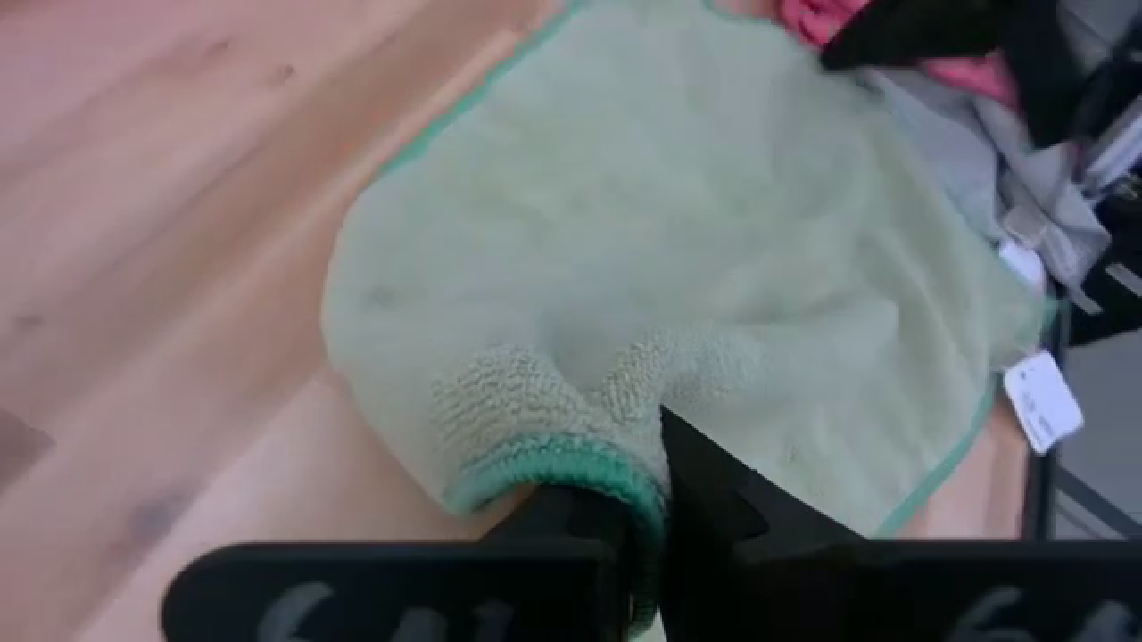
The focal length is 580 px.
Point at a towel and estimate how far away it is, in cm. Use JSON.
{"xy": [664, 232], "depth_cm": 26.5}
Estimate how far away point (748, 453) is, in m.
0.241
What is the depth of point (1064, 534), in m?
0.303
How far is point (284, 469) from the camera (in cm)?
19.4
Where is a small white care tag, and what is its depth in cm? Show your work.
Location: (1048, 412)
Edge pixels: (1022, 360), (1060, 437)
Apparent size = √((1060 − 1022)² + (437 − 360)²) = 86 px
Actual size ≈ 4.8 cm
Depth = focal length × actual size / apparent size = 580 × 4.8 / 86 = 32.4 cm
